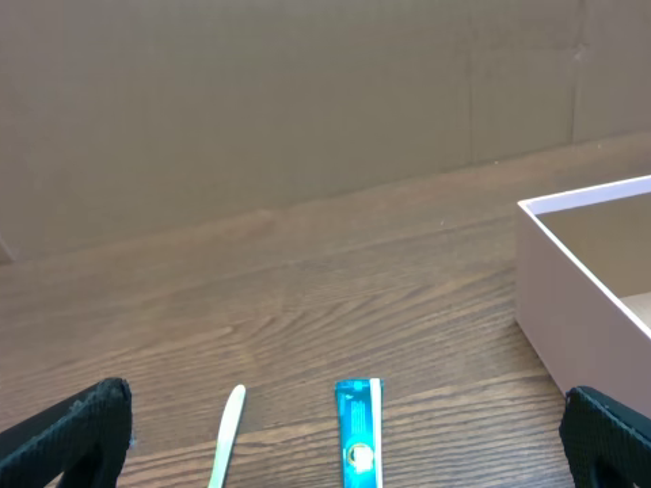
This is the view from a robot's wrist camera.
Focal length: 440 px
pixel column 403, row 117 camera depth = 565 millimetres
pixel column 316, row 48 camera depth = 517 millimetres
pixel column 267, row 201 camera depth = 607 millimetres
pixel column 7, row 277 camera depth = 601 millimetres
